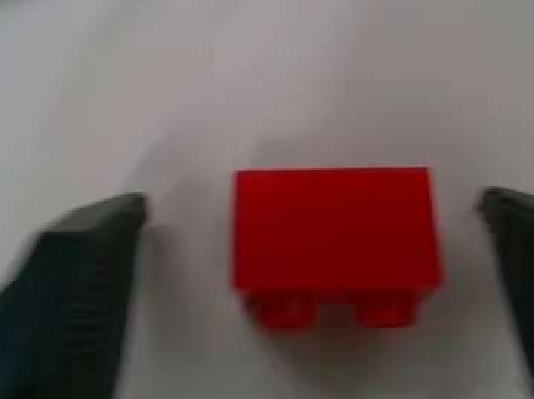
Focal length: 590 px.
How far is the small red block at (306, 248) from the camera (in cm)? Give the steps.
Real size ≈ 3.1 cm
Edges: (232, 250), (437, 246)
Apparent size = √((437 − 232)² + (250 − 246)²) = 205 px
Depth = focal length × real size ÷ apparent size = 590 × 3.1 ÷ 205 = 8.9 cm
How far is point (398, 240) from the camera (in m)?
0.088
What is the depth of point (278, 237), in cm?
8.9
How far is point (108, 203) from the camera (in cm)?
9.4
